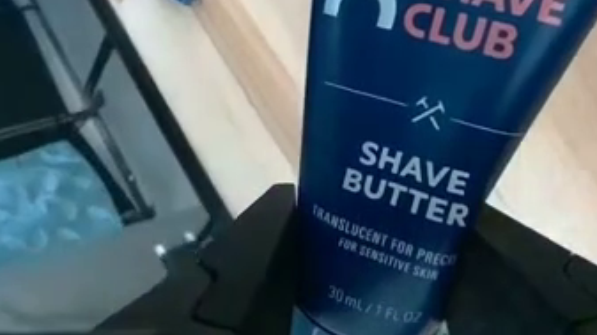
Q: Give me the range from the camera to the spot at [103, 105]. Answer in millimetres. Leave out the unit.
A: 2287
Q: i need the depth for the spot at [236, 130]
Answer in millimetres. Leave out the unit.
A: 306
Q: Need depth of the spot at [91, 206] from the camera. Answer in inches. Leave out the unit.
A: 87.0
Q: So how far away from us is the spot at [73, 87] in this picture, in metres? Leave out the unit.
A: 2.440
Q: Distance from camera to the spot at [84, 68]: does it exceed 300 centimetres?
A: No
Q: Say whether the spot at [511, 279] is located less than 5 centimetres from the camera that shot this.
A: No
